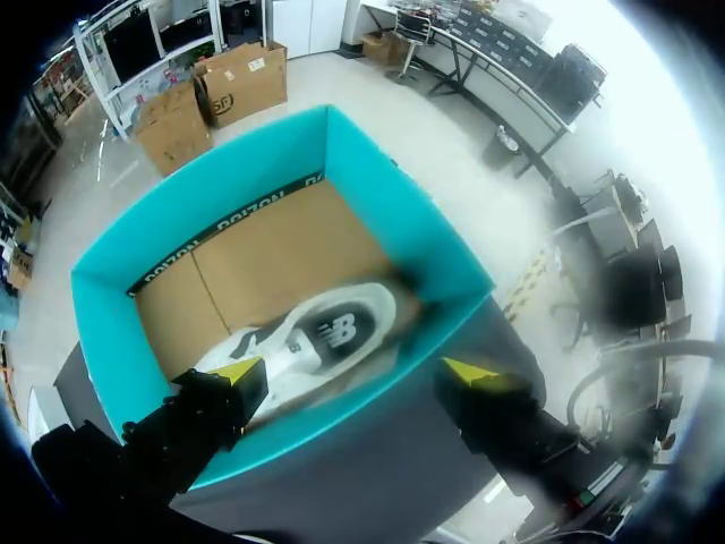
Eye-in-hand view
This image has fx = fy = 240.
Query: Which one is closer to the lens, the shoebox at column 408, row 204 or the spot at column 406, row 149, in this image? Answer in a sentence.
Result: The shoebox at column 408, row 204 is the nearer one.
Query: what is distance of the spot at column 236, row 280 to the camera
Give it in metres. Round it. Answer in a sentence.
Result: The spot at column 236, row 280 sits about 0.32 meters away.
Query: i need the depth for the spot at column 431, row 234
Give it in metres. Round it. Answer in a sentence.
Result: I'd say 0.24 meters.
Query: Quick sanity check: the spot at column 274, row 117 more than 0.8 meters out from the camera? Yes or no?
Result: yes
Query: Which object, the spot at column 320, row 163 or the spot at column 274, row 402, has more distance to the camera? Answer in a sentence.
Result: I'd go with the spot at column 320, row 163.
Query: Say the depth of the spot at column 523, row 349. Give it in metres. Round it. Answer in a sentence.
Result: The camera is 0.36 meters from the spot at column 523, row 349.
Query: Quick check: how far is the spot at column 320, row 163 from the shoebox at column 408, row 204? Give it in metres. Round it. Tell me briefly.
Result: roughly 0.17 meters
